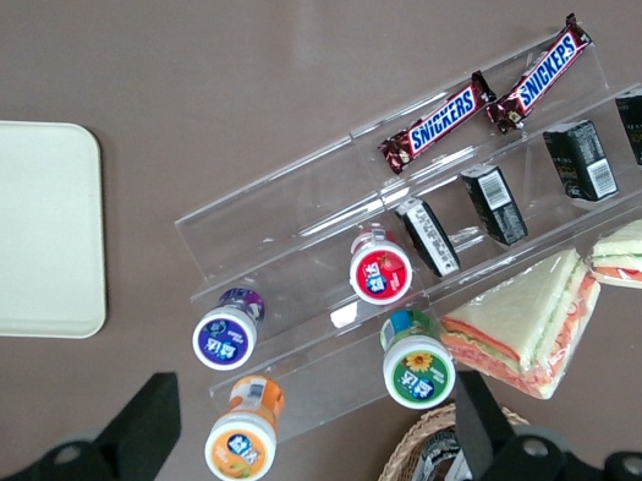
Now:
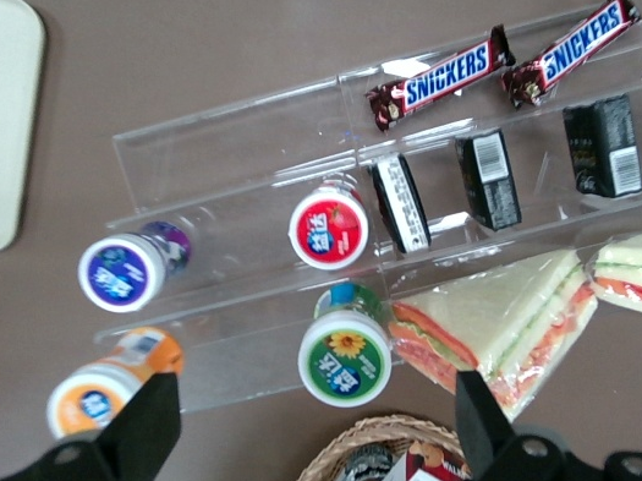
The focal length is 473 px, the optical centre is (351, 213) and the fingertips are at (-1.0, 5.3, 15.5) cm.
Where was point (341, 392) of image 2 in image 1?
[421, 397]
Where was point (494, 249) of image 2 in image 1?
[511, 259]
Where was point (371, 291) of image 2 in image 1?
[424, 315]
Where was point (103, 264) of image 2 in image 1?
[211, 336]
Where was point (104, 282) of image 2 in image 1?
[214, 349]
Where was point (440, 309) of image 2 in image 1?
[481, 319]
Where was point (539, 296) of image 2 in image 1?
[554, 296]
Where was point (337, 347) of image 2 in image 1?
[412, 365]
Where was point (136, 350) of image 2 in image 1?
[252, 397]
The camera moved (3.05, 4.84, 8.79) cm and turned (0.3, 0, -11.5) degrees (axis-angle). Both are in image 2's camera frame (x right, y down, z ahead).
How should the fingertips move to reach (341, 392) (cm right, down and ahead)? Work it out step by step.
Match in image 1: (421, 397)
Lens distortion: small
With the camera's turn undone = (421, 397) rotated by (-0.3, 0, 11.5) degrees = (383, 410)
Disparity in x = 383 − 341 = 42 px
Pixels from centre = 383 − 351 = 32 px
Depth = (focal length × move right − pixels from centre × move ahead) / disparity = (473 × 3.05 − 32 × 8.79) / 42 = (1442.65 − 281.28) / 42 = 1161.37 / 42 = 27.7 cm
Right of the camera = (x − centre x) × depth / focal length = (341 − 351) × 27.7 / 473 = -0.6 cm
Down from the camera = (y − centre y) × depth / focal length = (392 − 213) × 27.7 / 473 = 10.5 cm
Offset = (right, down, depth) − fingertips = (-0.6, 10.5, 27.7) − (-1.0, 5.3, 15.5) = (0.4, 5.2, 12.2) cm
Would closing now pinch that exact spot? no
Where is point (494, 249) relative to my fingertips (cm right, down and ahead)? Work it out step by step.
Match in image 1: (511, 259)
Lens distortion: small
With the camera's turn undone = (511, 259) rotated by (-0.3, 0, 11.5) degrees = (498, 292)
Disparity in y = 292 − 249 = 43 px
Pixels from centre = 292 − 213 = 79 px
Depth = (focal length × move down − pixels from centre × move ahead) / disparity = (473 × 4.84 − 79 × 8.79) / 43 = (2289.32 − 694.41) / 43 = 1594.91 / 43 = 37.1 cm
Right of the camera = (x − centre x) × depth / focal length = (494 − 351) × 37.1 / 473 = 11.2 cm
Down from the camera = (y − centre y) × depth / focal length = (249 − 213) × 37.1 / 473 = 2.8 cm
Offset = (right, down, depth) − fingertips = (11.2, 2.8, 37.1) − (-1.0, 5.3, 15.5) = (12.2, -2.5, 21.6) cm
Would closing now pinch that exact spot? no
